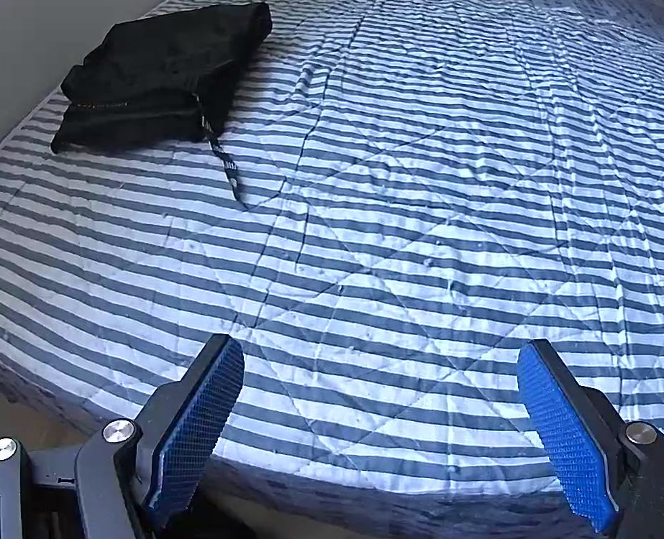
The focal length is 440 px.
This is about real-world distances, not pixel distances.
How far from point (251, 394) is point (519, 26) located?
76.5 centimetres

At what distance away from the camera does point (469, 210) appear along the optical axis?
0.398m

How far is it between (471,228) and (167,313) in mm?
271

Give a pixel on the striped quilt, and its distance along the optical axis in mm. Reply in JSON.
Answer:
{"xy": [415, 177], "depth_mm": 428}

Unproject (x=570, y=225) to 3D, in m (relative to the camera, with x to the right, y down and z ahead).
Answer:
(0.230, -0.039, 0.382)

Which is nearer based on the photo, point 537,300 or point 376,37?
point 537,300

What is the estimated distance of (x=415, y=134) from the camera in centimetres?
46.8

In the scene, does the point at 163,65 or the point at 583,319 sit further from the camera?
the point at 163,65

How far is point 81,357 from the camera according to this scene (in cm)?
30.4

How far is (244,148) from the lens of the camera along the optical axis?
0.458 metres

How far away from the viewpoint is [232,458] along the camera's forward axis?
26.3 cm

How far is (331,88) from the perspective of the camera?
1.716 feet

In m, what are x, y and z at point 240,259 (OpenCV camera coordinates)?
(-0.077, -0.007, 0.367)

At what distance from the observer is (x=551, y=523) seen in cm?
27.5

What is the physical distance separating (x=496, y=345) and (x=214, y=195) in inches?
11.31

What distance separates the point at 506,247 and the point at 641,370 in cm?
16.2

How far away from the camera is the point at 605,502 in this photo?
0.064 metres

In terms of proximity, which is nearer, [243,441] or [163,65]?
[243,441]
